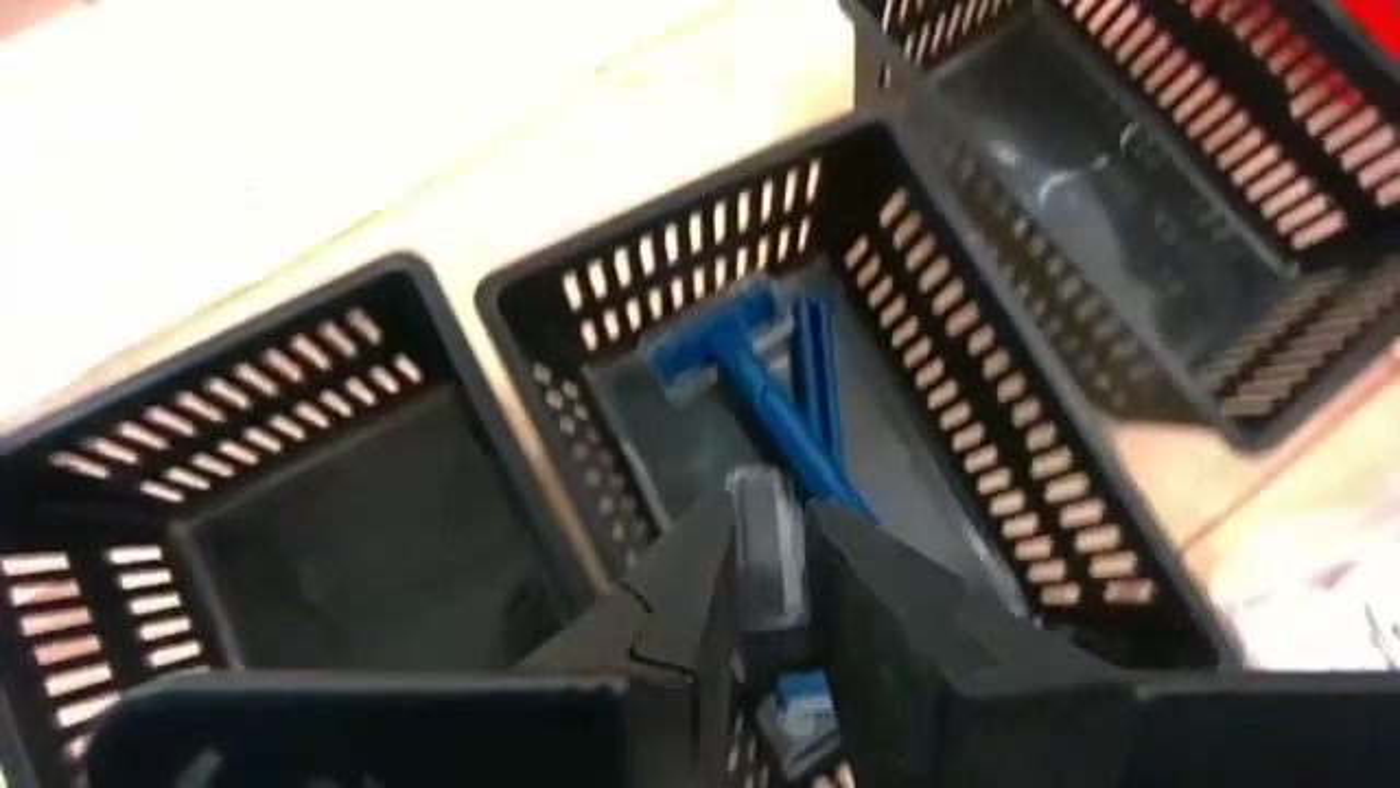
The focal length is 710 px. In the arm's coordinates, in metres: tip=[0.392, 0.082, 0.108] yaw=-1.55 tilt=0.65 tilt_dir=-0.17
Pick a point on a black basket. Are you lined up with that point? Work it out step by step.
Black basket: at (941, 384)
Where the gripper would land if lowered vertically: (698, 562)
Error right in the image ≈ 0.065 m
Error up in the image ≈ 0.048 m
Image right, in the arm's axes = (cos(yaw), sin(yaw)) = (cos(-1.55), sin(-1.55)) = (0.021, -1.000)
Image up, in the arm's axes = (-sin(yaw), cos(yaw)) = (1.000, 0.021)
Move = error right × image right + error up × image up = 0.065 × (0.021, -1.000) + 0.048 × (1.000, 0.021) = (0.049, -0.064) m
Target = tip + move = (0.392, 0.082) + (0.049, -0.064) = (0.441, 0.018) m
Length of the move = √(0.049² + (-0.064)²) = 0.081 m
Lined up (within 0.02 m)? 0.081 ≥ 0.02, so no
